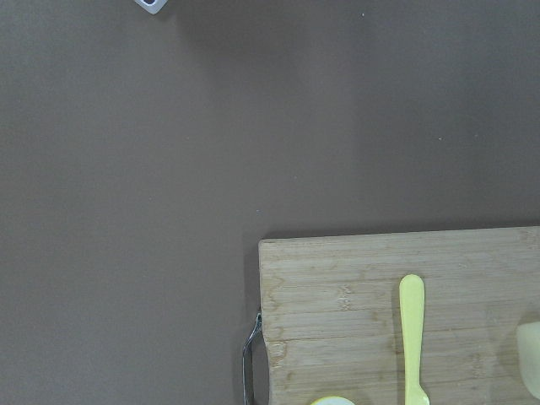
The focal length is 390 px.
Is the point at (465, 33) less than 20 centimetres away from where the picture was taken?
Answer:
No.
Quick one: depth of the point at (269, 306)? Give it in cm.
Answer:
33.6 centimetres.
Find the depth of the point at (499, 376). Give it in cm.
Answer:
34.9 centimetres.
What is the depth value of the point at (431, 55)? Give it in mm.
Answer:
368 millimetres.
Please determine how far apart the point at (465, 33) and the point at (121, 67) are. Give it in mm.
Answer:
320 millimetres.
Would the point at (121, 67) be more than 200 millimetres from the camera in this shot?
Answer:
Yes.
